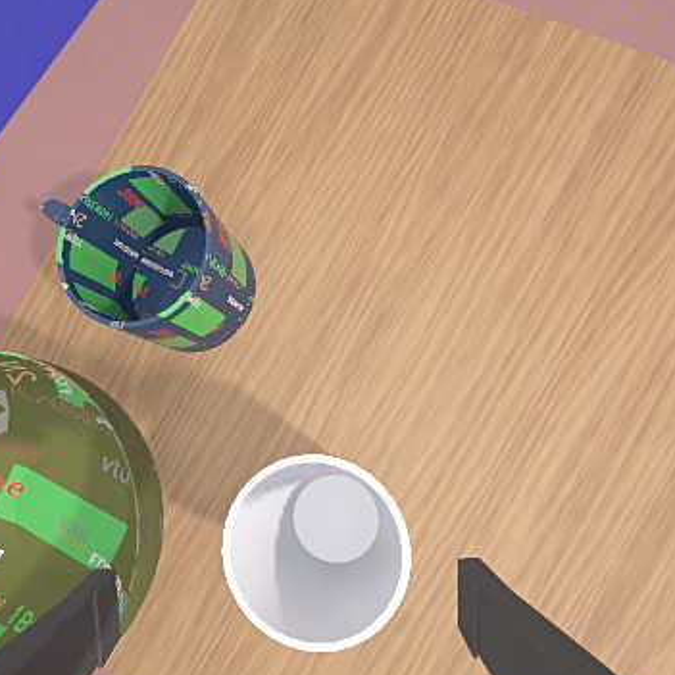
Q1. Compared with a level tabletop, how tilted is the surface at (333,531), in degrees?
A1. 0

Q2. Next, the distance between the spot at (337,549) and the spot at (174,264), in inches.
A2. 7

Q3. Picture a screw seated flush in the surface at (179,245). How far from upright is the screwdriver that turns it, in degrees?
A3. 0

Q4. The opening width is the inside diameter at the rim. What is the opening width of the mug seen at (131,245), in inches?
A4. 3

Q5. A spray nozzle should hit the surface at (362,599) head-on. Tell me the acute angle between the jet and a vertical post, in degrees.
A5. 81

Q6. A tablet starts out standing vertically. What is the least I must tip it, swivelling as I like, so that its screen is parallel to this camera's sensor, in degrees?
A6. 77

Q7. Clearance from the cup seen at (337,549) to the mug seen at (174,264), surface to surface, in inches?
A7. 3

